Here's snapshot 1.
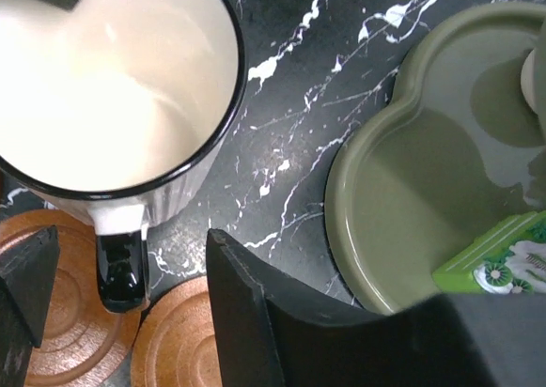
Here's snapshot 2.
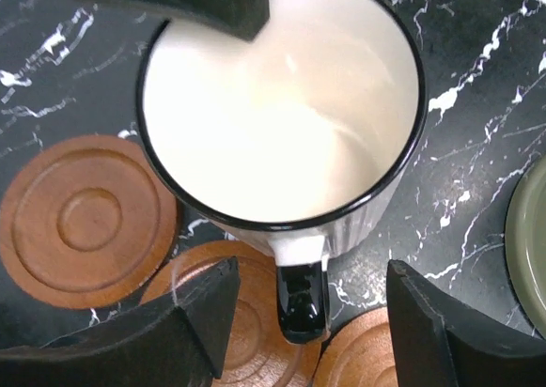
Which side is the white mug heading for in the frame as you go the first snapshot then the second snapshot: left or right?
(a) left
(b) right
(b) right

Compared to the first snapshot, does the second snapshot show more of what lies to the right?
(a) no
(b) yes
(a) no

